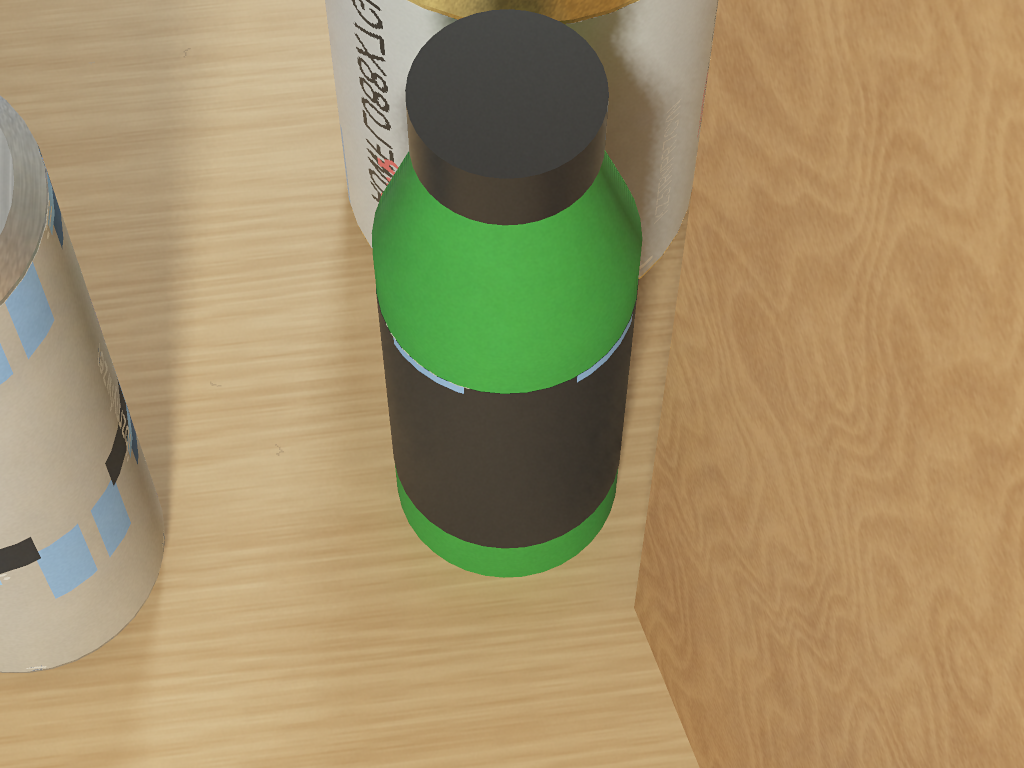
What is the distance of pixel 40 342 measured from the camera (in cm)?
33.5

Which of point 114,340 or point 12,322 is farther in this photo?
point 114,340

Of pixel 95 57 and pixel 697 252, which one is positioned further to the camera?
pixel 95 57

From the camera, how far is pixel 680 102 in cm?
41.5

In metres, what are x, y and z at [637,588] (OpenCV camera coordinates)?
(0.024, 0.039, 0.426)

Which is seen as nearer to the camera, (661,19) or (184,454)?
(661,19)

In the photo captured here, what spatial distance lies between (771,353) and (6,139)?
0.388ft

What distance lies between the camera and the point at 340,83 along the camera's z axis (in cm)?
42.5

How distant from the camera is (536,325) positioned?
1.152ft

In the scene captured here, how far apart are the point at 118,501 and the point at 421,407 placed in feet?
0.19

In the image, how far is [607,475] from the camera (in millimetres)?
421

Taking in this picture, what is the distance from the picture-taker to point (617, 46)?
1.250 feet

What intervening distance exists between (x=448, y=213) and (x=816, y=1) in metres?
0.12

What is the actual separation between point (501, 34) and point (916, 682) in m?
0.12

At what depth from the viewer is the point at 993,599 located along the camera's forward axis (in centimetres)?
23.4

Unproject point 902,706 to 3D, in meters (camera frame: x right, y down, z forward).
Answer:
(0.049, 0.040, 0.278)

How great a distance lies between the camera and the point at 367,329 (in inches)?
18.25
